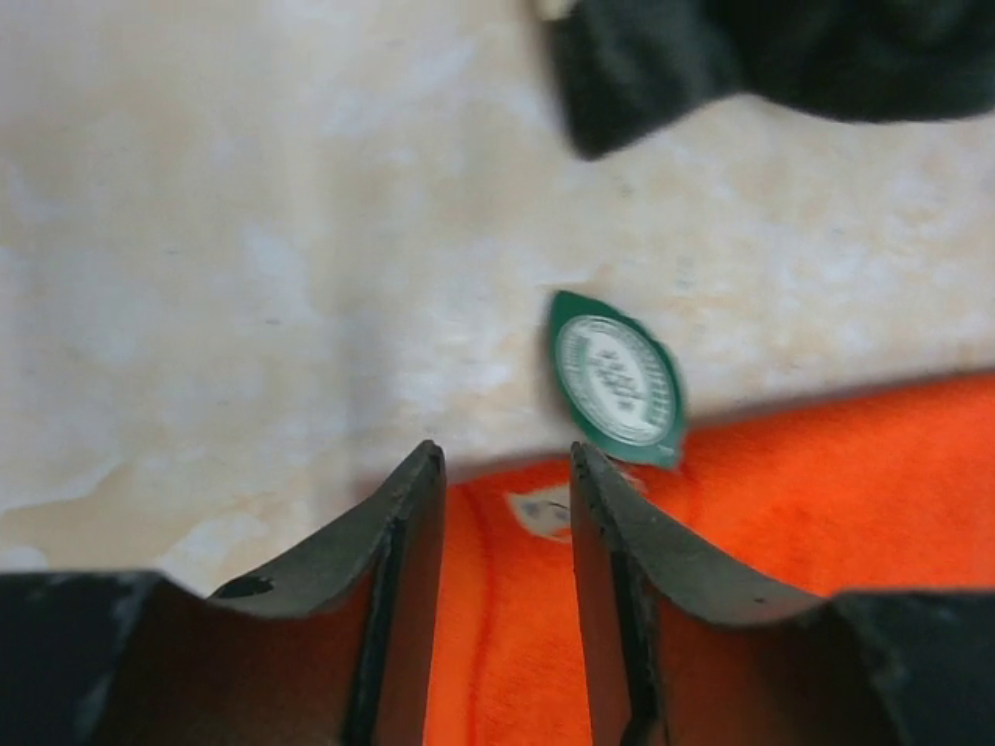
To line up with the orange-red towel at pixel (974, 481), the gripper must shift right.
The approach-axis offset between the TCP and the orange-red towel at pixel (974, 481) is 8.1 centimetres.
